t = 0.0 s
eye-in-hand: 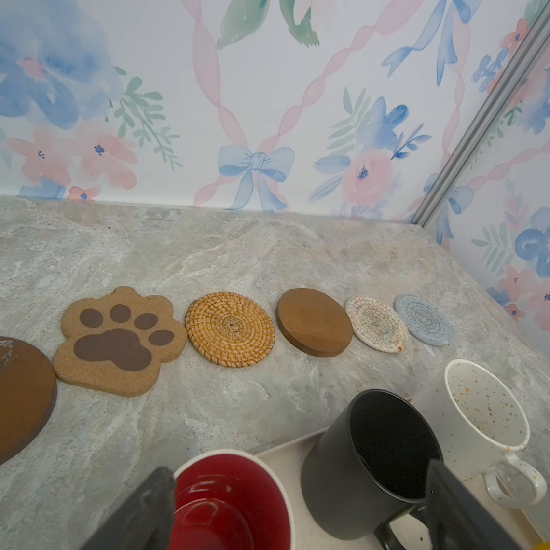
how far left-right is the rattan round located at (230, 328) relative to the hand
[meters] Left by 0.072 meters
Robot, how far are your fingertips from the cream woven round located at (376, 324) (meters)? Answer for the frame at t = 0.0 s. Approx. 0.411 meters
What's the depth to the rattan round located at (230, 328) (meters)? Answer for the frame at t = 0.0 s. Approx. 0.382 meters
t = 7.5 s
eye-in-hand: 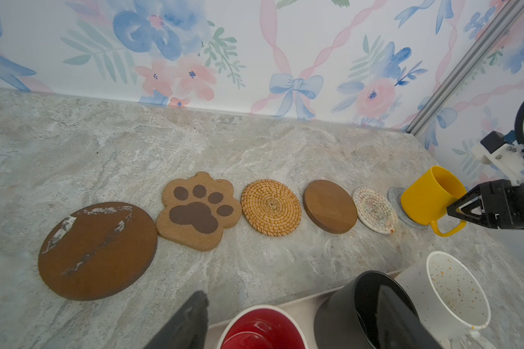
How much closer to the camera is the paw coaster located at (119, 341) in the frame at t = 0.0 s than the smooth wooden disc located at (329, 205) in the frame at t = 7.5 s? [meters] 0.118 meters
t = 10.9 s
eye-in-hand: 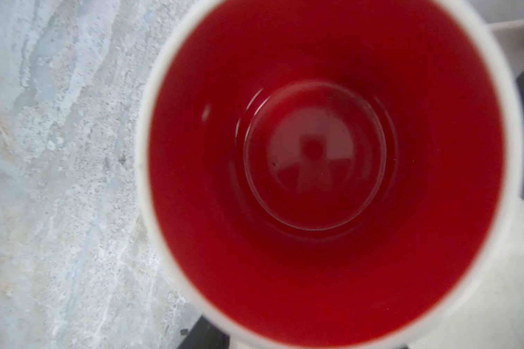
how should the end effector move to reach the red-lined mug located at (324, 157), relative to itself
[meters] Right by 0.021 meters, then up by 0.036 meters, then forward by 0.054 meters
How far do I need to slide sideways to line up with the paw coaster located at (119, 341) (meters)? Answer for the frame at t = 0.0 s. Left by 0.170 meters
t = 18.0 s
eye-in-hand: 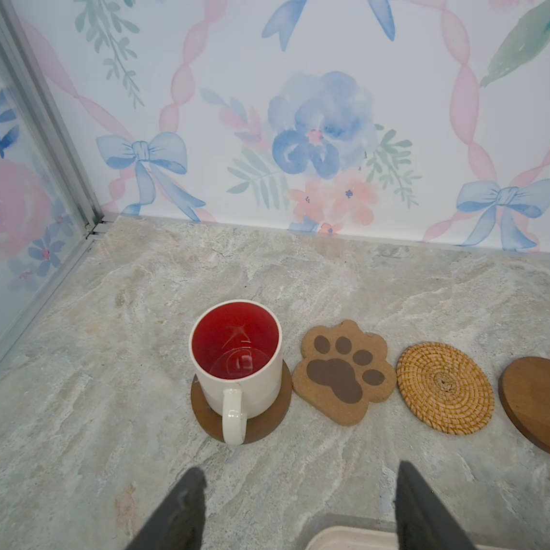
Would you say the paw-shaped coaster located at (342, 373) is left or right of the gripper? Right
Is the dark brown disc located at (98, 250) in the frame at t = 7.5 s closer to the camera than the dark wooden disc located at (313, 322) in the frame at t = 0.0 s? Yes
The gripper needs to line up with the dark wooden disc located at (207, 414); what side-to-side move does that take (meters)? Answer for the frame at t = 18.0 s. Left by 0.086 meters
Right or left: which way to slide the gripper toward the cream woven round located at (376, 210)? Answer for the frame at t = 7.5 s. Right
